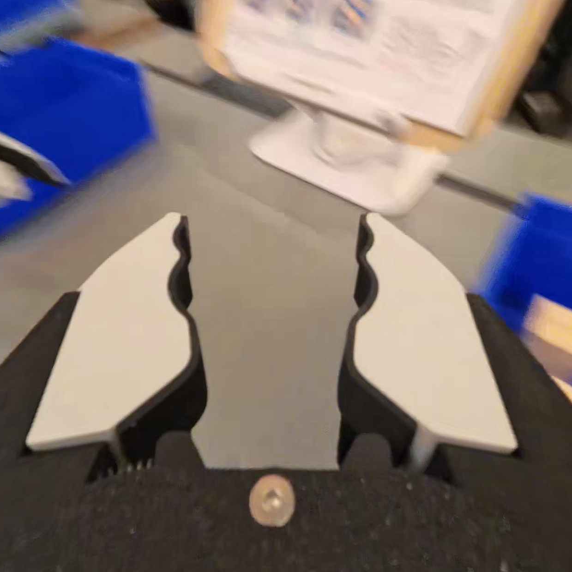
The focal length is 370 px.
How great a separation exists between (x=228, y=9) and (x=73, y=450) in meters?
0.464

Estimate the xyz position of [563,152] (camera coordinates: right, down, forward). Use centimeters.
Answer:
(37.2, -18.2, 48.7)

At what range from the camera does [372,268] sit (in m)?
0.099

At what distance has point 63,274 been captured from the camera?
1.285 feet

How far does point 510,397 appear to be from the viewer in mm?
71

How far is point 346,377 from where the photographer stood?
76 mm

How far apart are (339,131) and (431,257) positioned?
18.65 inches

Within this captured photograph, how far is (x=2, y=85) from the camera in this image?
501 millimetres

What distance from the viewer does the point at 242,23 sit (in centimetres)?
37.5

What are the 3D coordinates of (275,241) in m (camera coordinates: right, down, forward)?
(-0.012, -0.053, 0.412)

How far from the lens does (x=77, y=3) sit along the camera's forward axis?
87.0cm

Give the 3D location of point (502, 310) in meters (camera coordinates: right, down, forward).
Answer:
(0.200, 0.019, 0.353)

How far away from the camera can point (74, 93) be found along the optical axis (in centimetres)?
58.1

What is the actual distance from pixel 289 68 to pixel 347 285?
22.9 centimetres

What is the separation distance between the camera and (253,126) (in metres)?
0.551

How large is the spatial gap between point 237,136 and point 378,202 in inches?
9.63
